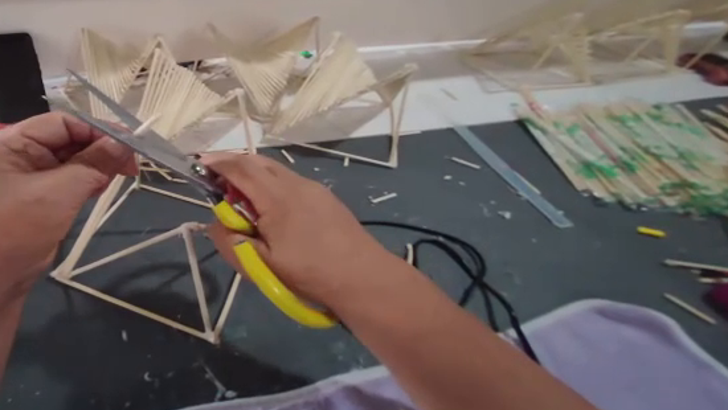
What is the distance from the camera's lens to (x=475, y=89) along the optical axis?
764 millimetres

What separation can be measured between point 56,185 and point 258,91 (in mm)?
454

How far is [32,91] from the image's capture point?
0.43 m

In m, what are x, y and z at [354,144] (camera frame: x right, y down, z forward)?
(-0.008, -0.103, 0.593)

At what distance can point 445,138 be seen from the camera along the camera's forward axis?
25.71 inches

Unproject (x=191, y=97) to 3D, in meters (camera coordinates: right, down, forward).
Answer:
(-0.184, -0.157, 0.446)

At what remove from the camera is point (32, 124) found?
0.16 metres

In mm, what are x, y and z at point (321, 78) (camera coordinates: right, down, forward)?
(-40, -203, 522)

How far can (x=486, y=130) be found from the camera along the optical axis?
2.246 ft

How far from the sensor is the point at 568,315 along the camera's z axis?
492 millimetres

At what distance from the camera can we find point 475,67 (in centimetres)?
81.5

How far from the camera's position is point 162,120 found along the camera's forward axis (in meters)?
0.43

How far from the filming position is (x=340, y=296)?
248mm
